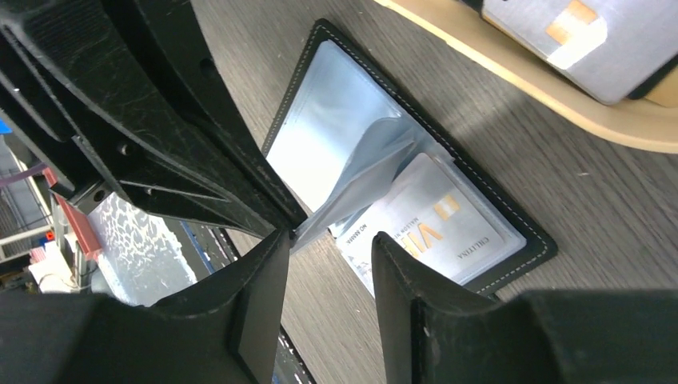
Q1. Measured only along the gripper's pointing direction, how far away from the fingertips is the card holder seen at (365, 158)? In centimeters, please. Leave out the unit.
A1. 2.6

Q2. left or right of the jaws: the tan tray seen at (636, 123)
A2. right

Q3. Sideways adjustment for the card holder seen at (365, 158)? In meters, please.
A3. 0.016 right

